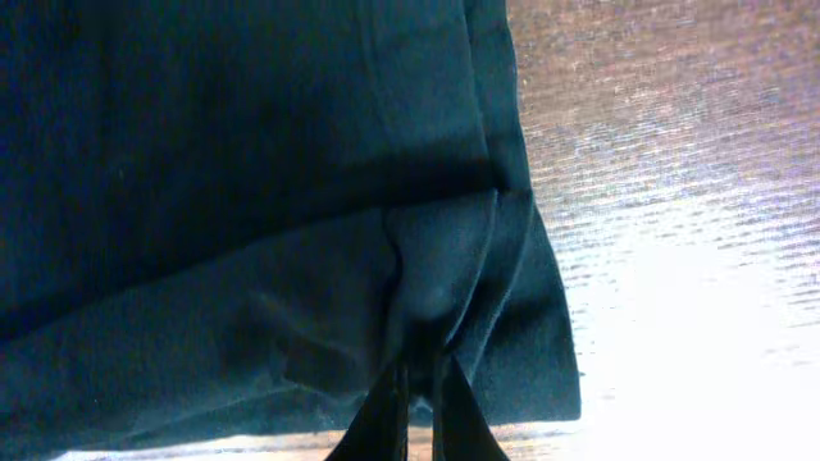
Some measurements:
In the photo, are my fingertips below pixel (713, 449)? No
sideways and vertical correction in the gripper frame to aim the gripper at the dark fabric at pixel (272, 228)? Left: 3.7 cm / up: 2.4 cm
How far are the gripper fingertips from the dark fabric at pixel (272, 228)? Approximately 5.4 cm
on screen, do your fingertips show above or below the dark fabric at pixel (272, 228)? Below
